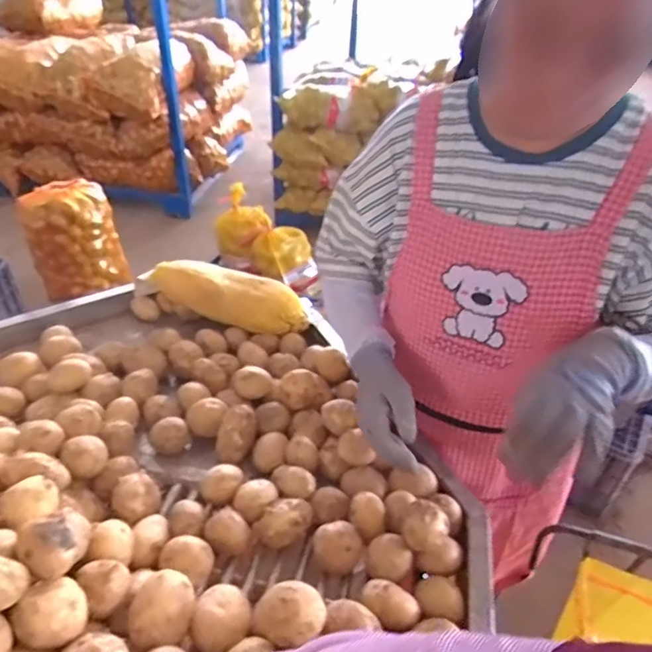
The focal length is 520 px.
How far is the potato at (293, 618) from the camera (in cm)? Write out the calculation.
Opposite edges: (252, 614), (326, 614)
True span ≈ 7.5 cm
Span in pixels = 326 - 252 = 74 px
Depth = focal length × true span / span in pixels = 520 × 7.5 / 74 = 52.7 cm
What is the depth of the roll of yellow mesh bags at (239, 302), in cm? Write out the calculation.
Opposite edges: (151, 279), (307, 318)
True span ≈ 31.3 cm
Span in pixels = √((307 - 151)² + (318 - 279)²) = 161 px
Depth = focal length × true span / span in pixels = 520 × 31.3 / 161 = 101.1 cm
